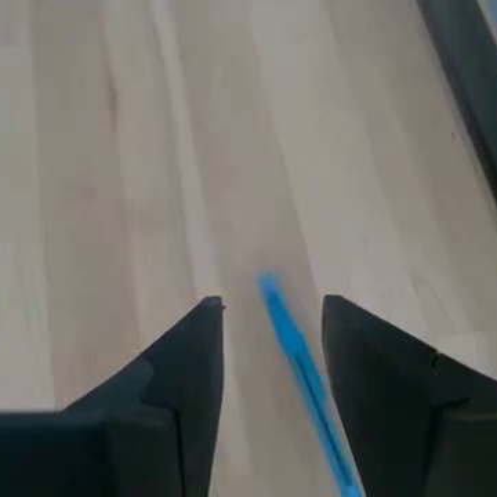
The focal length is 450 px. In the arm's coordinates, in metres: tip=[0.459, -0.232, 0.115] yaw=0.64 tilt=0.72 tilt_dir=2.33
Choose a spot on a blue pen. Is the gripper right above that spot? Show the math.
Blue pen: at (290, 337)
Where the gripper would land: (275, 369)
Offset right in the picture ~ 0.008 m
Offset up in the picture ~ 0.015 m
Picture right, in the arm's axes = (cos(yaw), sin(yaw)) = (cos(0.64), sin(0.64)) = (0.802, 0.597)
Picture up, in the arm's axes = (-sin(yaw), cos(yaw)) = (-0.597, 0.802)
Move = offset right * picture right + offset up * picture up = 0.008 * (0.802, 0.597) + 0.015 * (-0.597, 0.802) = (-0.003, 0.017) m
Target = tip + move = (0.459, -0.232) + (-0.003, 0.017) = (0.456, -0.215) m
Distance to move = sqrt((-0.003)**2 + 0.017**2) = 0.017 m
Lined up (within 0.02 m)? 0.017 < 0.02, so yes
